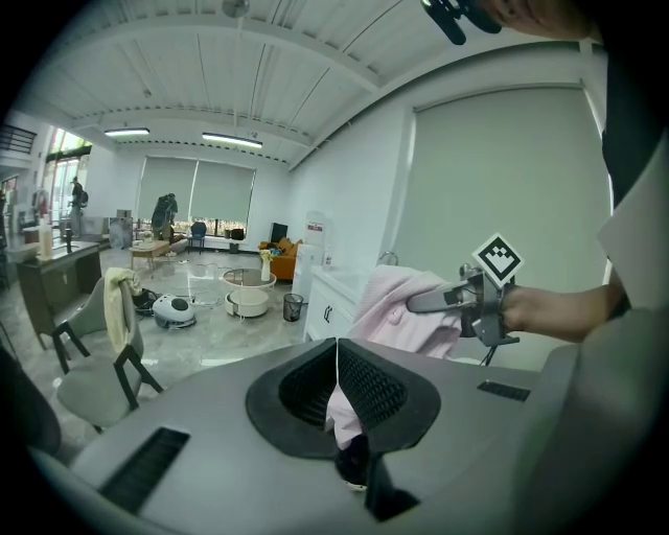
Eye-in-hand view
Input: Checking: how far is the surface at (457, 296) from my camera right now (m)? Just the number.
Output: 0.20
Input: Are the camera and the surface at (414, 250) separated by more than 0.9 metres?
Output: Yep.
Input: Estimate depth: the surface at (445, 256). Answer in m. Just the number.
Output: 1.05
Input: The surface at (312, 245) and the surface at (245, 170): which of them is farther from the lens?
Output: surface at (245, 170)
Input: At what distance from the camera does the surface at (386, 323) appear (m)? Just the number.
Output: 0.25
